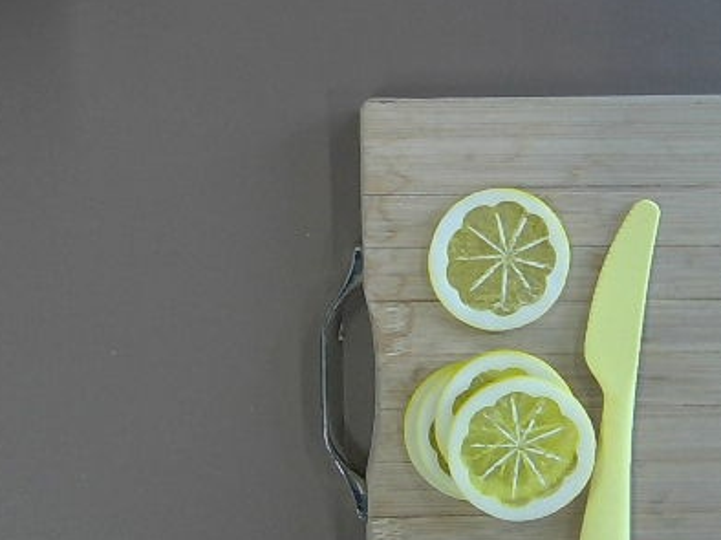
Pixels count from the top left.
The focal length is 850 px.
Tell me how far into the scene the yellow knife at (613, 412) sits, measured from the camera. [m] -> 0.352 metres
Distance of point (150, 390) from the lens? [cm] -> 36.2 centimetres
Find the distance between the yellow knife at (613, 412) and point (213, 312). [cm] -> 17.0 centimetres
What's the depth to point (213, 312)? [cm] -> 36.2 centimetres
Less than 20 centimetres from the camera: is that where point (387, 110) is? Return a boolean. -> False
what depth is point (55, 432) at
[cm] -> 36.1 centimetres
